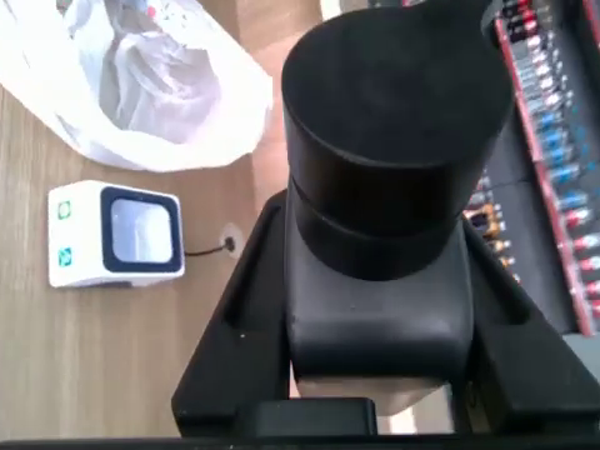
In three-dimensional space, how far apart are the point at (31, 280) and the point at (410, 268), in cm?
40.1 cm

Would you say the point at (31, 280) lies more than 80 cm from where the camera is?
no

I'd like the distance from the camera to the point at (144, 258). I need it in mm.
413 mm

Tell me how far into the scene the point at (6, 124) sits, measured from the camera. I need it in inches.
15.3 in

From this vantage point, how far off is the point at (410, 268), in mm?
78 mm

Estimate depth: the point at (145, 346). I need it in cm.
46.6 cm

